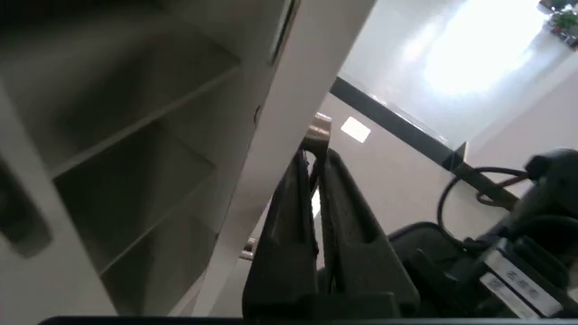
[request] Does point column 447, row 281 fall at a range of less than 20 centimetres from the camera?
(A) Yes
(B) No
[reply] B
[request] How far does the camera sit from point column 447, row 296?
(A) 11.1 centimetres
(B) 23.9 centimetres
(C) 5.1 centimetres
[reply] B
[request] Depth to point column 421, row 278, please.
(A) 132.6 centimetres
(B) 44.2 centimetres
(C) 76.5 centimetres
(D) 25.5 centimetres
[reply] D
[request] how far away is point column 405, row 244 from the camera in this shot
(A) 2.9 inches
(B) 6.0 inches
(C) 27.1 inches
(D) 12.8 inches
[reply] D
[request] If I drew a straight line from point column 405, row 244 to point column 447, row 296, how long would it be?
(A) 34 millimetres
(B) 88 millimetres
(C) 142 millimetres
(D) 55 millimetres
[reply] B
